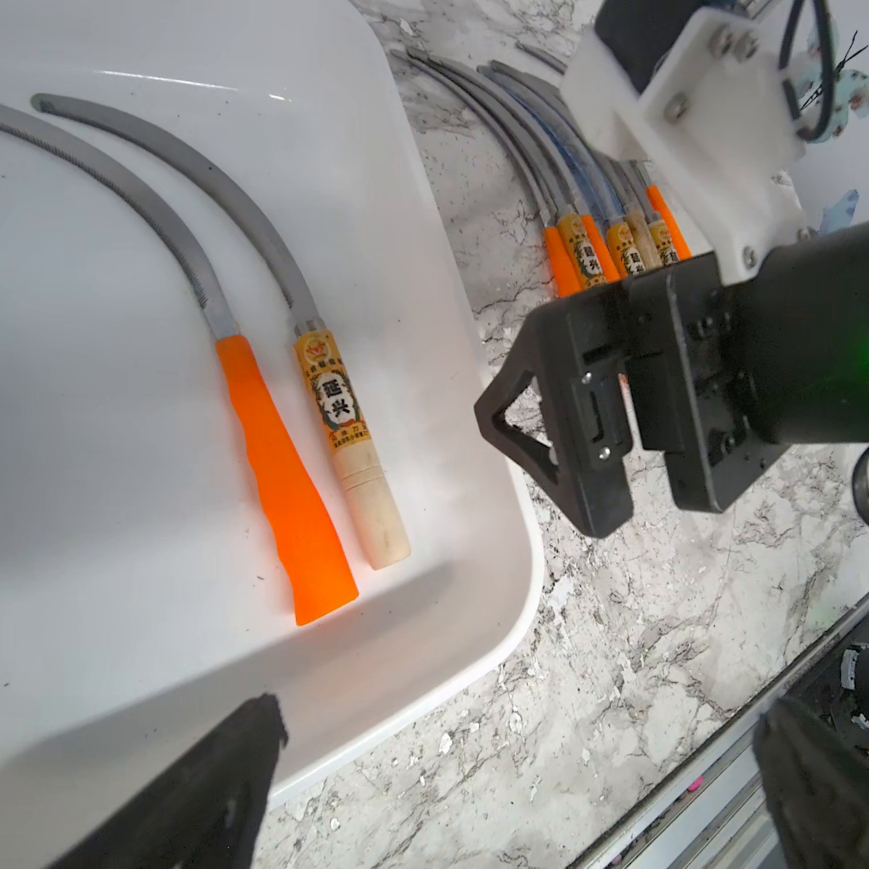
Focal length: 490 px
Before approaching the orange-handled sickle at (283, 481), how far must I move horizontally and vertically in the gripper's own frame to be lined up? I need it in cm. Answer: Left: 11 cm and down: 4 cm
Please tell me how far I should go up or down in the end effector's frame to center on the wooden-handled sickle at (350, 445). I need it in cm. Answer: Down: 3 cm
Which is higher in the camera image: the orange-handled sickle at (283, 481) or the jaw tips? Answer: The orange-handled sickle at (283, 481)
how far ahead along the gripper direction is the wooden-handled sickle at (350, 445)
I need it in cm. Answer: ~17 cm
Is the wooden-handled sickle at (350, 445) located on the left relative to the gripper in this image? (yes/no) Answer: Yes
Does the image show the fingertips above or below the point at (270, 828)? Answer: Above
